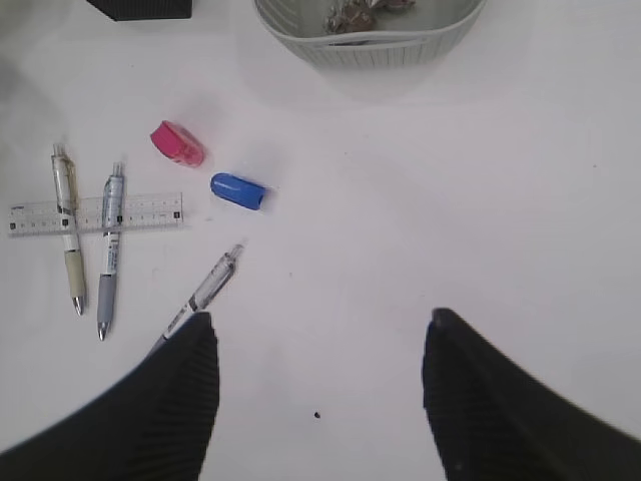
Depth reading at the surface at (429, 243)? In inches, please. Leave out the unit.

15.0

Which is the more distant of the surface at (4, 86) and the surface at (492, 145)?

surface at (4, 86)

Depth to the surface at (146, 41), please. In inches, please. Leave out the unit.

16.7

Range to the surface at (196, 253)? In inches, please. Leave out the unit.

16.2

